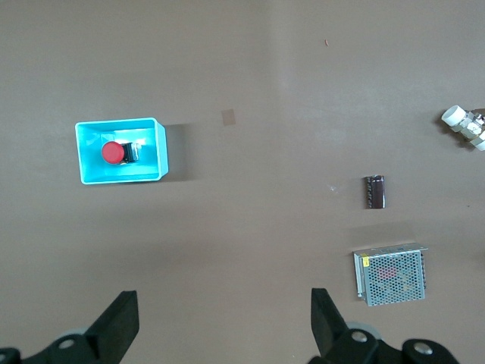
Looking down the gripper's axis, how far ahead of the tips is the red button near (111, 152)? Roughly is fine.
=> ~14 in
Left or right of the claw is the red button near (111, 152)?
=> left
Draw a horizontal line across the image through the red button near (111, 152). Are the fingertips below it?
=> yes
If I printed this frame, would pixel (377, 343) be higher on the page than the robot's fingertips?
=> no
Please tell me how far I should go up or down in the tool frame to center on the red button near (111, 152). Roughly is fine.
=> 4 in up
